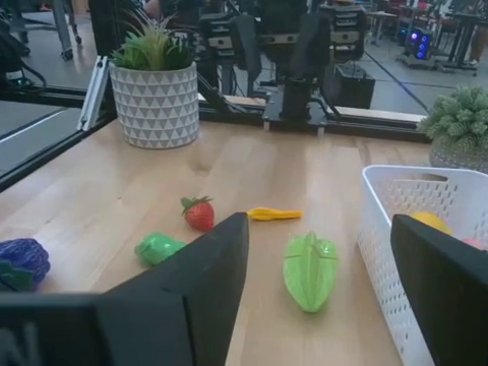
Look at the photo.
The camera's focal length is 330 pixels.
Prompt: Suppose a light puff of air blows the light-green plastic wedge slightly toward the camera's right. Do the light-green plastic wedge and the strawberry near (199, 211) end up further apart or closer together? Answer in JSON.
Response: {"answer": "further apart"}

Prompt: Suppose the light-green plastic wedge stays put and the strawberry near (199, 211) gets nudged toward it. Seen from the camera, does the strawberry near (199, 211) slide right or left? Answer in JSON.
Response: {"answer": "right"}

